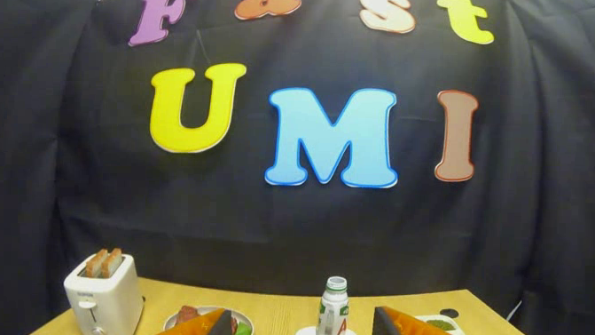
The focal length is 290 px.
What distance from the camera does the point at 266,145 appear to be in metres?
0.76

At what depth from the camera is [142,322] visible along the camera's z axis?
1.753ft

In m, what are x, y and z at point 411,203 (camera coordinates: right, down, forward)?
(0.303, 0.105, 0.723)

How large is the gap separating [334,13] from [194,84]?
464 mm

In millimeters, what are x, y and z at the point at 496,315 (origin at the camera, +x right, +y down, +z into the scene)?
(518, 423, 526)

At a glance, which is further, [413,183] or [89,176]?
[89,176]

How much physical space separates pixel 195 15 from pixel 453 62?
79.6 centimetres

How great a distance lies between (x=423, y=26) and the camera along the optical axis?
70.7 centimetres

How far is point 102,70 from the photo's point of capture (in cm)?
80.9

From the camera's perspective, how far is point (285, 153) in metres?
0.75

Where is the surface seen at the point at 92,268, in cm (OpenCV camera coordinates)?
(-43.9, 22.7, 46.7)

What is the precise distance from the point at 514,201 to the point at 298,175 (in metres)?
0.62

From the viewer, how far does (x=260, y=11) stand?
2.477 ft

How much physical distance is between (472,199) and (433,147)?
0.667 ft

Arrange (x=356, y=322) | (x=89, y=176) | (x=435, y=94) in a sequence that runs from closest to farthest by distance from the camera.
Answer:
(x=356, y=322) < (x=435, y=94) < (x=89, y=176)

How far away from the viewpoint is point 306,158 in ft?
2.46

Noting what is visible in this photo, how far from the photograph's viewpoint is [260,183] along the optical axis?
76.0cm

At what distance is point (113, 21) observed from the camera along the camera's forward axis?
807mm

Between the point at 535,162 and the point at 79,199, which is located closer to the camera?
the point at 535,162

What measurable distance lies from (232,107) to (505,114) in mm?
770

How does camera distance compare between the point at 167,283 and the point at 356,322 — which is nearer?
the point at 356,322

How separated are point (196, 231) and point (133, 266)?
9.12 inches

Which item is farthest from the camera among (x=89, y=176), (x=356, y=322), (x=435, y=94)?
(x=89, y=176)
